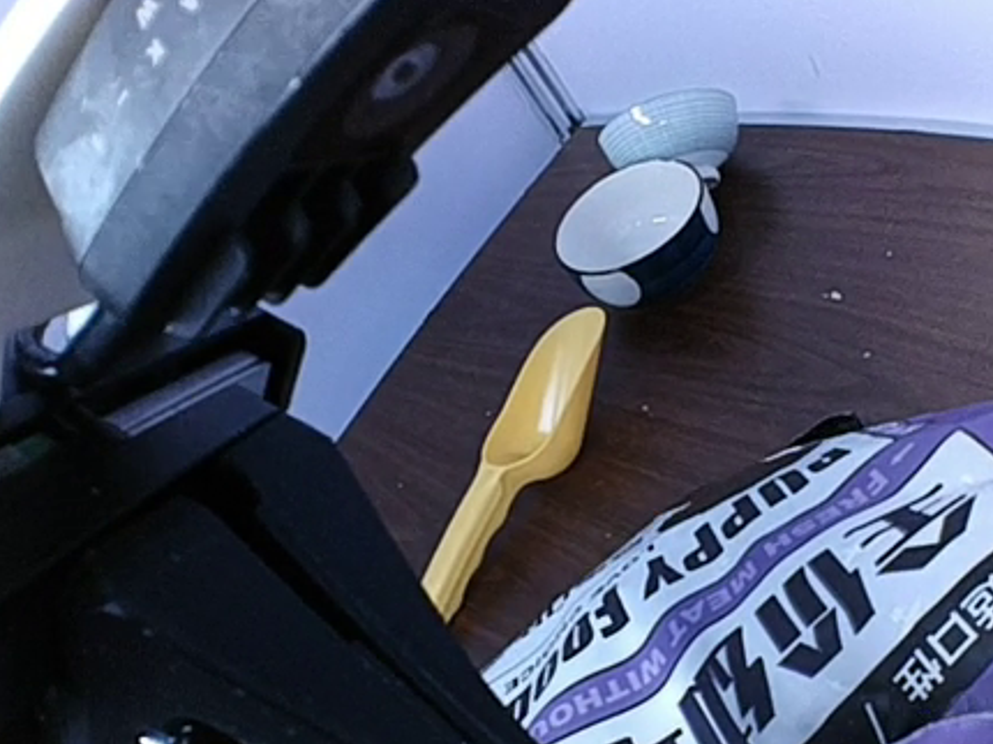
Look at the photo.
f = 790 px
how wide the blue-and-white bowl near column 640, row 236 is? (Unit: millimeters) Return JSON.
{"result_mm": 107}

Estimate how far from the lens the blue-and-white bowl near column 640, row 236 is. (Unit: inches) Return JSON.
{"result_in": 19.3}

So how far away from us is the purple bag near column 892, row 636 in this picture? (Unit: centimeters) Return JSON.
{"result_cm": 13.9}

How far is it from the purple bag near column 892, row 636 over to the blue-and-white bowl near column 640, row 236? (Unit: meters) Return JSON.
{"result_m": 0.400}

